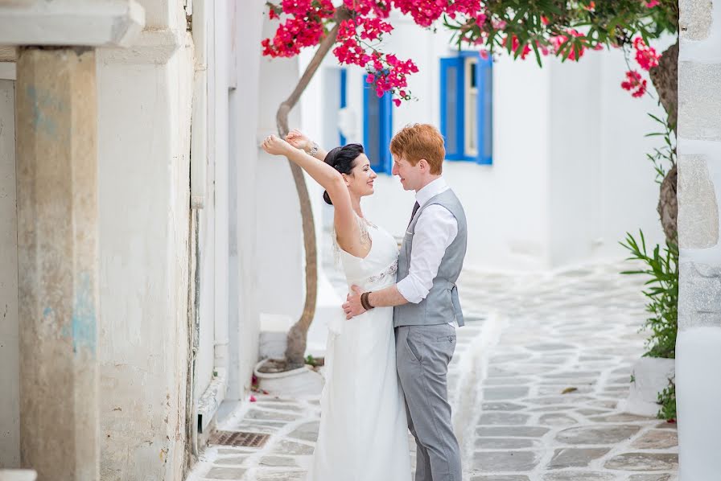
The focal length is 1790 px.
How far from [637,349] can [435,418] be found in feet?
24.1

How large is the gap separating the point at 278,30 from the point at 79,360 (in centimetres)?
586

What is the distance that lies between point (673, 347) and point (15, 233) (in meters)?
5.05

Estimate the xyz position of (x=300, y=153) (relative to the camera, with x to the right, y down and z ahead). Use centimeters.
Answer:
(-24, -34, 707)

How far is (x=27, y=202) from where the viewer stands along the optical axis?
18.0 feet

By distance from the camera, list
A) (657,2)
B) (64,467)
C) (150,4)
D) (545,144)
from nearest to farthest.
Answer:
(64,467) → (150,4) → (657,2) → (545,144)

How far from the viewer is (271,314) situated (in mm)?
14160

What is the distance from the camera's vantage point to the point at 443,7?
414 inches

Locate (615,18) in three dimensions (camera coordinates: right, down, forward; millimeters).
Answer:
(1639, -1427, 11535)

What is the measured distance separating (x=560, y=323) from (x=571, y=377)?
148 inches

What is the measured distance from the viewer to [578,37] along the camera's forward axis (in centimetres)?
1148

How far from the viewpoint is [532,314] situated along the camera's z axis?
17.8m

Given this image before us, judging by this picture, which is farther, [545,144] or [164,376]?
[545,144]

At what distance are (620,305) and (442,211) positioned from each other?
1112 centimetres

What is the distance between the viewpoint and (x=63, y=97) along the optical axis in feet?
17.8

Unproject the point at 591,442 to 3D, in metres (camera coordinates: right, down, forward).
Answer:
(1.30, 1.15, 10.14)

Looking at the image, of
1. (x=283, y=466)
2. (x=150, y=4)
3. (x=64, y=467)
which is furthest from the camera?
(x=283, y=466)

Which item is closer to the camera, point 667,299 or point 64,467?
point 64,467

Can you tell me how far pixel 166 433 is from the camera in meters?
7.84

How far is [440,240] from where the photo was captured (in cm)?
727

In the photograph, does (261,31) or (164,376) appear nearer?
(164,376)

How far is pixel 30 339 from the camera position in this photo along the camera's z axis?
5.62 metres

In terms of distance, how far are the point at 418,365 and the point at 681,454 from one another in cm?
113
